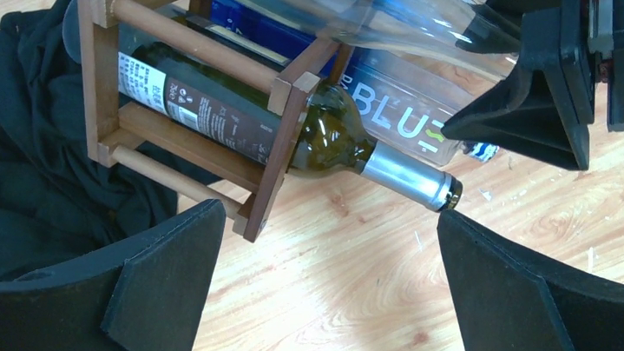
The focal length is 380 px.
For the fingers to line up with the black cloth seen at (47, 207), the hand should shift 280 mm left.
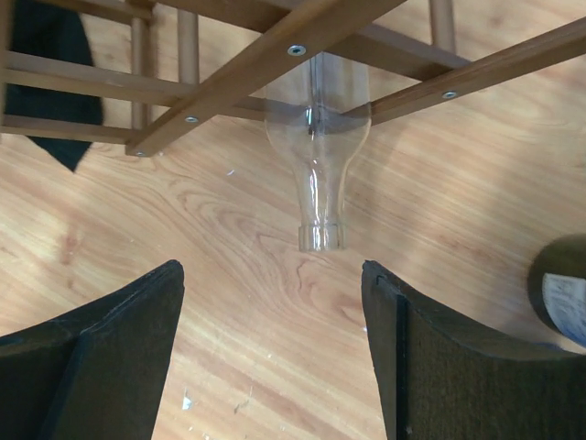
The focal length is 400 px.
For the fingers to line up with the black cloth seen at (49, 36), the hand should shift 209 mm left.
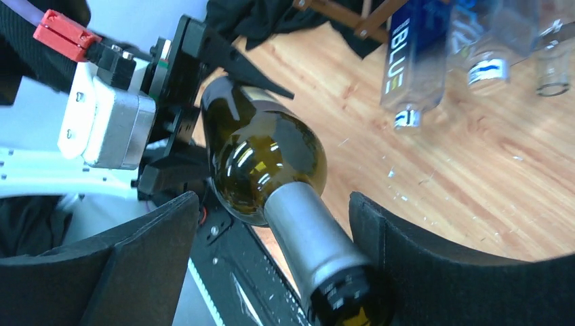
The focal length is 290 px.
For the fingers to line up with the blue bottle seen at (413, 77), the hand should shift 168 mm right.
